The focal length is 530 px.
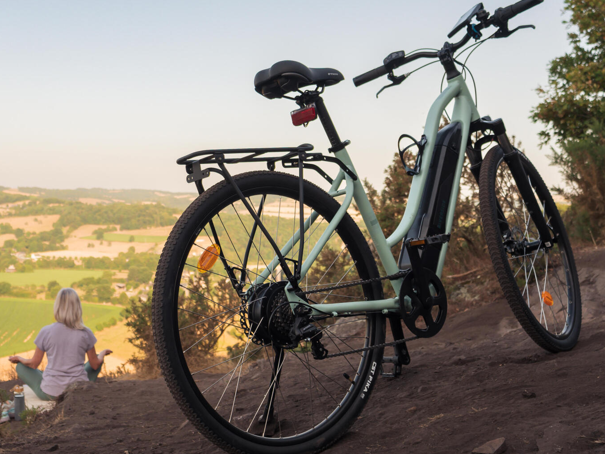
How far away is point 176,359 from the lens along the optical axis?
5.89 ft

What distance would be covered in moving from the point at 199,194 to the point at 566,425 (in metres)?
1.52

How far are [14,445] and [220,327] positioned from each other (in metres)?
1.78

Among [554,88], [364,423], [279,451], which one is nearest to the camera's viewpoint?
[279,451]

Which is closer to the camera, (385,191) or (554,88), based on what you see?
(385,191)

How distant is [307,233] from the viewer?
2.29 metres

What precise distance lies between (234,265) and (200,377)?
3524mm

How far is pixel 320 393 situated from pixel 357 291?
1.48 meters

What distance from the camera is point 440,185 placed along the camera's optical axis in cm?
295

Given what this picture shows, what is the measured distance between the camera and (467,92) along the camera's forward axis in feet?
10.7

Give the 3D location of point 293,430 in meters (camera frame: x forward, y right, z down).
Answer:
(2.53, -0.04, 0.96)

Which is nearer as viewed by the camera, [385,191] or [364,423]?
[364,423]

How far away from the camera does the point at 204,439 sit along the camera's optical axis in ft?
9.09

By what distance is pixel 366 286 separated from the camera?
263 cm

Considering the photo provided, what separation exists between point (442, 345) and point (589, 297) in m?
1.76

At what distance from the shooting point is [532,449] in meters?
1.79

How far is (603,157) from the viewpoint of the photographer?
830cm

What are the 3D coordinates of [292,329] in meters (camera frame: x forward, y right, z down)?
(2.08, -0.04, 0.40)

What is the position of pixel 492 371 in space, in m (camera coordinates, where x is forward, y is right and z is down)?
(2.93, 1.00, 0.76)

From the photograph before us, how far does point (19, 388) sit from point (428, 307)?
488cm

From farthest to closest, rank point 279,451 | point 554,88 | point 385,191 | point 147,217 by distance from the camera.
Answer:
1. point 147,217
2. point 554,88
3. point 385,191
4. point 279,451

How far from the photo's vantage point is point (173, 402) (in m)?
4.18

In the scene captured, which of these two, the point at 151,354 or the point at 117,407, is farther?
the point at 151,354
